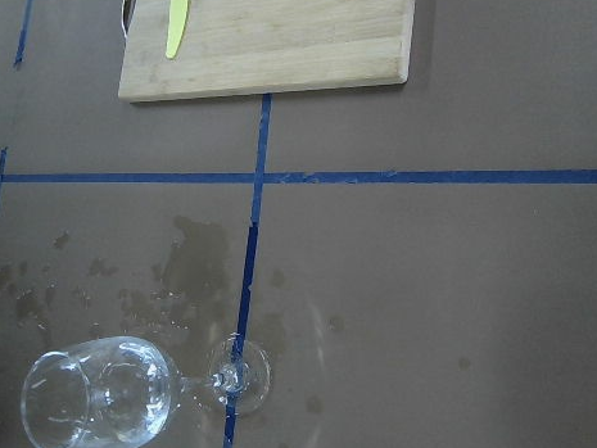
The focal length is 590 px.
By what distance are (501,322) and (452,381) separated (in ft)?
0.190

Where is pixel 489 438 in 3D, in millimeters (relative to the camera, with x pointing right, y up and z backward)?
(138, -154, -431)

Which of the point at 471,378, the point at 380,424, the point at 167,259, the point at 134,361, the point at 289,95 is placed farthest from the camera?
the point at 167,259

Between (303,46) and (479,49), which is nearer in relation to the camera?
(479,49)

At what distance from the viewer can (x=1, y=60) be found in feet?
2.626

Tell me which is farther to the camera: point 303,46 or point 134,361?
point 303,46

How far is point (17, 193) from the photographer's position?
2.430 ft

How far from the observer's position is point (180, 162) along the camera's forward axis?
0.614m

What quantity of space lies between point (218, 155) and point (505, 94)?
27.6 cm

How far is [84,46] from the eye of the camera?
0.719 metres

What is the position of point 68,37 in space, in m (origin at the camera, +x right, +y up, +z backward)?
(-0.286, 0.232, -0.735)

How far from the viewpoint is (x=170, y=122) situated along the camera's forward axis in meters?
0.629

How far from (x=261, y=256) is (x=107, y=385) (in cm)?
19.4

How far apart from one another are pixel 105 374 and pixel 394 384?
0.713ft

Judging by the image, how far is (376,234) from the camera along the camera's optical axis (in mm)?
495

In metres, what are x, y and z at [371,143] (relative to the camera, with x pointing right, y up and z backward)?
(0.063, 0.070, -0.509)

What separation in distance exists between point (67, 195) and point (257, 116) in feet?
0.881

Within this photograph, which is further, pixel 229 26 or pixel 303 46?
pixel 229 26

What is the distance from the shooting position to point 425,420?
0.455 metres

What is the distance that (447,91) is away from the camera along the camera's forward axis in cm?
48.2

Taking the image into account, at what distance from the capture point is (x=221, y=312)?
22.14 inches

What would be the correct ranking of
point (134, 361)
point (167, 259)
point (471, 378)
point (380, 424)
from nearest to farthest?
point (134, 361) → point (471, 378) → point (380, 424) → point (167, 259)

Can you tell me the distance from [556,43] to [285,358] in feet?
1.107
